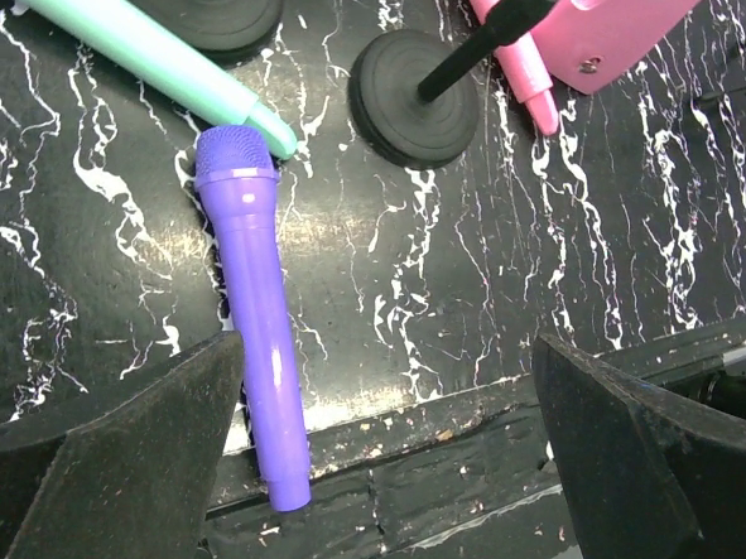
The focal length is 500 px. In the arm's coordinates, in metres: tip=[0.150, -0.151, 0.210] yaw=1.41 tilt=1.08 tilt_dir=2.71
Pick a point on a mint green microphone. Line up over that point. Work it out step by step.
Mint green microphone: at (81, 5)
Spot straight below the gripper: (263, 350)
Error right in the image ≈ -0.109 m
Error up in the image ≈ 0.184 m
Image right, in the arm's axes = (cos(yaw), sin(yaw)) = (cos(1.41), sin(1.41)) = (0.160, 0.987)
Image up, in the arm's axes = (-sin(yaw), cos(yaw)) = (-0.987, 0.160)
Move = error right × image right + error up × image up = -0.109 × (0.160, 0.987) + 0.184 × (-0.987, 0.160) = (-0.199, -0.078) m
Goal = tip + move = (0.150, -0.151) + (-0.199, -0.078) = (-0.049, -0.229) m
Distance to move = √((-0.199)² + (-0.078)²) = 0.214 m
Lined up to begin with (within 0.02 m)? 0.214 ≥ 0.02, so no
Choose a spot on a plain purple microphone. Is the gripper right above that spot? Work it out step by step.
Plain purple microphone: at (235, 181)
Spot straight below the gripper: (263, 350)
Error right in the image ≈ -0.024 m
Error up in the image ≈ 0.095 m
Image right, in the arm's axes = (cos(yaw), sin(yaw)) = (cos(1.41), sin(1.41)) = (0.160, 0.987)
Image up, in the arm's axes = (-sin(yaw), cos(yaw)) = (-0.987, 0.160)
Move = error right × image right + error up × image up = -0.024 × (0.160, 0.987) + 0.095 × (-0.987, 0.160) = (-0.098, -0.008) m
Goal = tip + move = (0.150, -0.151) + (-0.098, -0.008) = (0.052, -0.159) m
Distance to move = √((-0.098)² + (-0.008)²) = 0.098 m
Lined up (within 0.02 m)? 0.098 ≥ 0.02, so no
